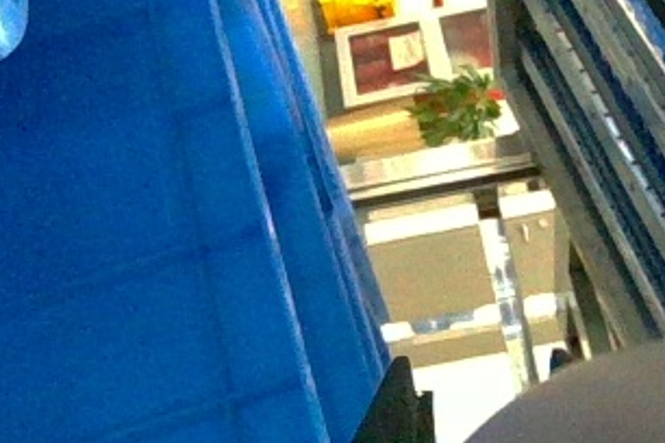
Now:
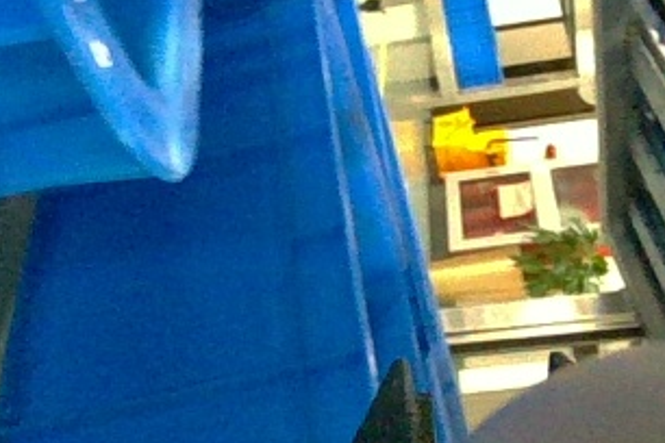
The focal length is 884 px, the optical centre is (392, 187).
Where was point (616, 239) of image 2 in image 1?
[509, 84]
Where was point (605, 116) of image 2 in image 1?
out of view
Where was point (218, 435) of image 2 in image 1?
[116, 324]
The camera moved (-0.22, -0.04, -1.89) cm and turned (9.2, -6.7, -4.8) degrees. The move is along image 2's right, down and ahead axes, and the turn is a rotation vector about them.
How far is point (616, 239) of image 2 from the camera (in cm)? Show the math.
Match in image 1: (509, 84)
Lens distortion: small
Without the rotation = (509, 84) rotated by (-9.2, 6.7, 4.8) degrees = (618, 240)
Disparity in x = 618 - 616 = 2 px, too small to triangulate
Depth by eye ≈ 133.1 cm
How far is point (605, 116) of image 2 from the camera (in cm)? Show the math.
Match in image 1: out of view, so can't triangulate
Depth by eye ≈ 119.5 cm
